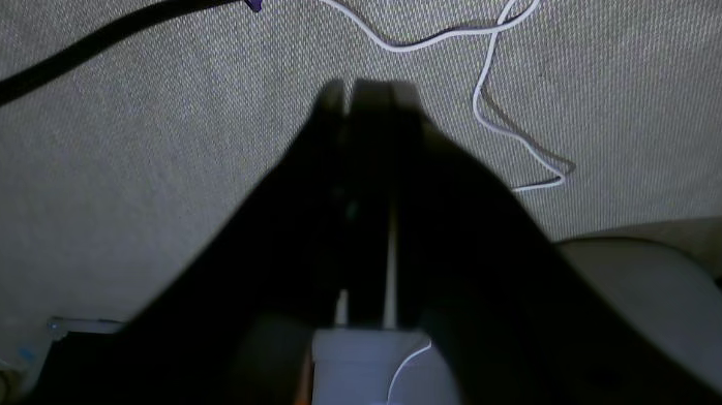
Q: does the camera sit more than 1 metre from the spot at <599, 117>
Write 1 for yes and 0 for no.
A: 0
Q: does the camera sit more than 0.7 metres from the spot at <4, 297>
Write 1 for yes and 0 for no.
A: 1
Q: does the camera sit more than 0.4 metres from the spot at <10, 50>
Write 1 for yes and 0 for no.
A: 1
